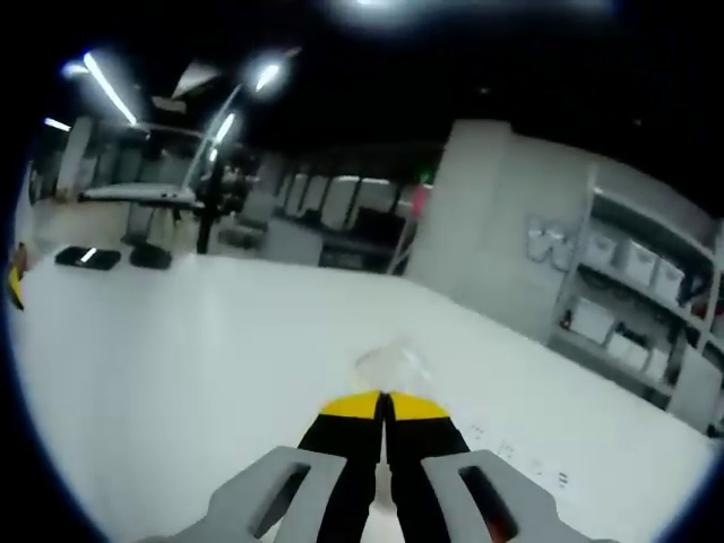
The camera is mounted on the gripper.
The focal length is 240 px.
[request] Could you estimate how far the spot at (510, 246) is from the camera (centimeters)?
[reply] That's 219.6 centimeters.
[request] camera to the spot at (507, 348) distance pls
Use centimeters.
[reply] Close to 50.6 centimeters.
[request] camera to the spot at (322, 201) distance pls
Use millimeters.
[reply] Close to 4243 millimeters.
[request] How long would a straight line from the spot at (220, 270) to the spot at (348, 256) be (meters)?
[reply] Straight line: 1.834 meters.
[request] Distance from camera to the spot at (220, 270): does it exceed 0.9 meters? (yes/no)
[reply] No
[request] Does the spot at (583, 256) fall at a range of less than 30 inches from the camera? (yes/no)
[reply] No
